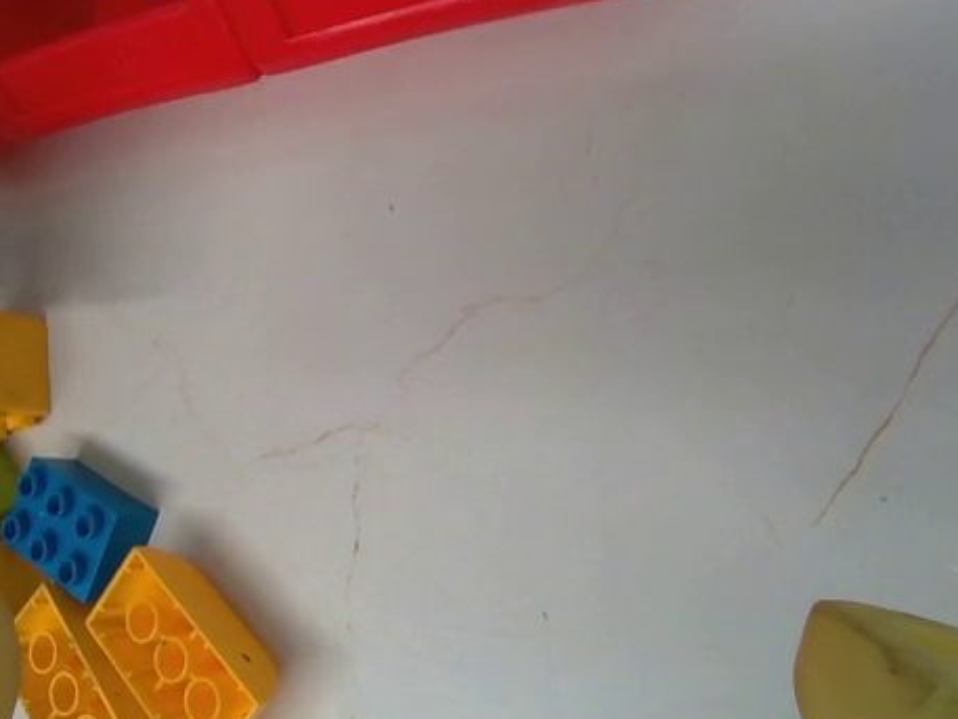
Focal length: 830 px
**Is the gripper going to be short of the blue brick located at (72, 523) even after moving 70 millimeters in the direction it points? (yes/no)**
Yes

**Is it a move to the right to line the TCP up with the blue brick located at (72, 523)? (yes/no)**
No

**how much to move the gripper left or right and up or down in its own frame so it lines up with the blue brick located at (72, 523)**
Left by 108 millimeters, down by 99 millimeters

